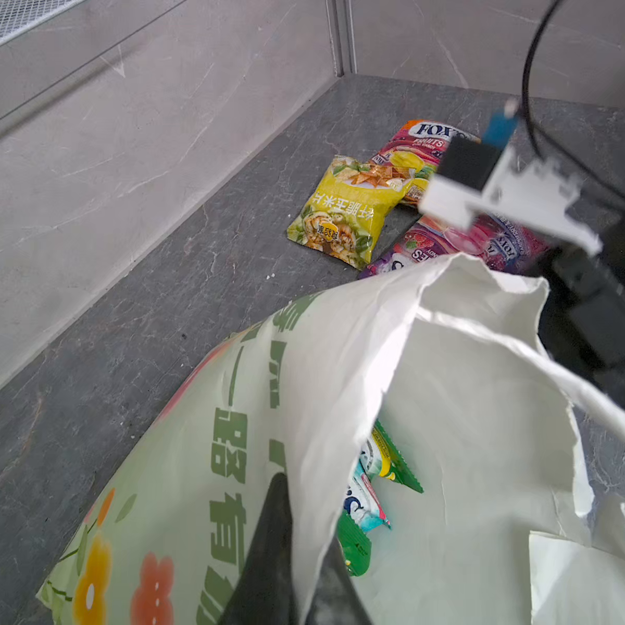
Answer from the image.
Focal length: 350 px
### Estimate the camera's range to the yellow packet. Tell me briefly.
The camera is 44.3 cm from the yellow packet.

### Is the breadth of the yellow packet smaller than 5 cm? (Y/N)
N

